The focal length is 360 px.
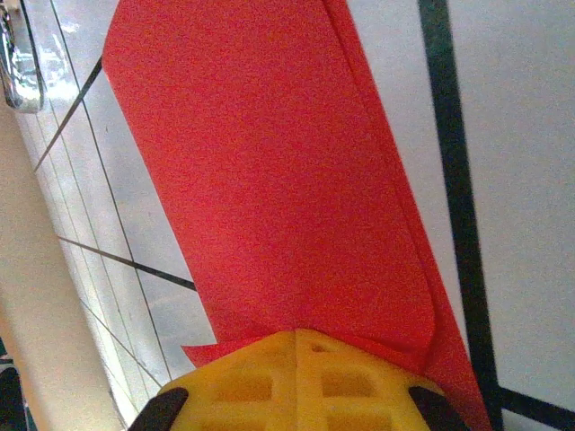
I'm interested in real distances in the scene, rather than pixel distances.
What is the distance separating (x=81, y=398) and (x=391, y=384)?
2.346 ft

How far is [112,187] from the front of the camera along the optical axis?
20.0cm

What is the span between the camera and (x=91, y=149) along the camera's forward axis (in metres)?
0.21

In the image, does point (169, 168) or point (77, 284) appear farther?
point (77, 284)

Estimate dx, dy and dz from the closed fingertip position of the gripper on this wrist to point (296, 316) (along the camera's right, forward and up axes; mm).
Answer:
(0, 1, 9)

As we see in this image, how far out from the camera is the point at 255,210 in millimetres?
94

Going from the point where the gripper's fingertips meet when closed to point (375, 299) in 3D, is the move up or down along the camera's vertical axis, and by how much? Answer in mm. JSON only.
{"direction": "up", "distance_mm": 18}

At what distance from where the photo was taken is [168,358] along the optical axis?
0.715 feet

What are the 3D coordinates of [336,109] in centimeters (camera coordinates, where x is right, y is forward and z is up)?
(0.9, 6.3, 2.0)

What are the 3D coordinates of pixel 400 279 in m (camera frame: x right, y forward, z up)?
(0.020, 0.064, -0.011)

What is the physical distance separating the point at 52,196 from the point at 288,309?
0.45m

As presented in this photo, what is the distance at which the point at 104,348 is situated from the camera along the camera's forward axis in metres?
0.48

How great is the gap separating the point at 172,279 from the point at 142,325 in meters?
0.11

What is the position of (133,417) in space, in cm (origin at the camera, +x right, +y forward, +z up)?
(-19.9, 45.5, -25.6)

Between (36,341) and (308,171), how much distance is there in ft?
2.20

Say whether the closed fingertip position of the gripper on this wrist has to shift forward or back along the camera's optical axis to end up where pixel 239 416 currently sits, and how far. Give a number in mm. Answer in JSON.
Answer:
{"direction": "back", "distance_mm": 35}

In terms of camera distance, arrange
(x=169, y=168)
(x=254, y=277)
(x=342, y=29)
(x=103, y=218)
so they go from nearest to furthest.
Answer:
(x=342, y=29)
(x=254, y=277)
(x=169, y=168)
(x=103, y=218)

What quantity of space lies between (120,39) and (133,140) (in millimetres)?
40

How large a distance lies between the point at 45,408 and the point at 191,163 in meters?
0.68

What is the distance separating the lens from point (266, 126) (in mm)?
80

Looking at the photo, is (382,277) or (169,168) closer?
(382,277)

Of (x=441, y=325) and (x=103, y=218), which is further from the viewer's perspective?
(x=103, y=218)

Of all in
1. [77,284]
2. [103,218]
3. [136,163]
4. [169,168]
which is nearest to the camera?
[169,168]

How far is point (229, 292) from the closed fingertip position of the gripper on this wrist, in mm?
36

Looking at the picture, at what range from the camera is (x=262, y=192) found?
90 mm

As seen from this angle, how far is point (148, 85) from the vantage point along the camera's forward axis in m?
0.12

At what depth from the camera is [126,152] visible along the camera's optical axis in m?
0.16
